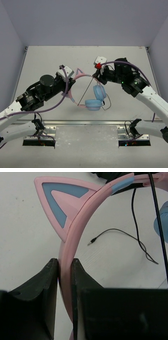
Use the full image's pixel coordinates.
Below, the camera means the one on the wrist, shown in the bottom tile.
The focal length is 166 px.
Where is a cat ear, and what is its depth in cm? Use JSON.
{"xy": [61, 197], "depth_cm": 13.2}
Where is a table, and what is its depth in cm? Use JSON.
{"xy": [74, 248], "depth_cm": 13.4}
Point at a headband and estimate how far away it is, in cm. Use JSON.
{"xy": [65, 267], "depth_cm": 13.1}
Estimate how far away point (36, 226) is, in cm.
52.7
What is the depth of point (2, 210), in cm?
55.8
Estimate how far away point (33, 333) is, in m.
0.063
